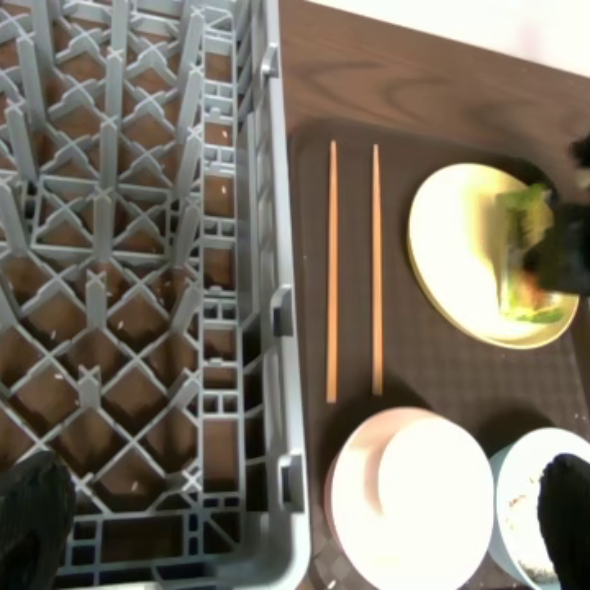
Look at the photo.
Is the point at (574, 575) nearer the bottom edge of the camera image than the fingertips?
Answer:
Yes.
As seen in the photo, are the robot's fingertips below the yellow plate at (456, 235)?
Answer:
Yes.
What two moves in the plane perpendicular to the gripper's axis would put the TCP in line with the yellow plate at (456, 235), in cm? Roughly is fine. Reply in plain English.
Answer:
It's 15 centimeters right and 10 centimeters down.
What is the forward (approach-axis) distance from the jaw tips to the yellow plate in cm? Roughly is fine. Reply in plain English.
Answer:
40 centimeters forward.
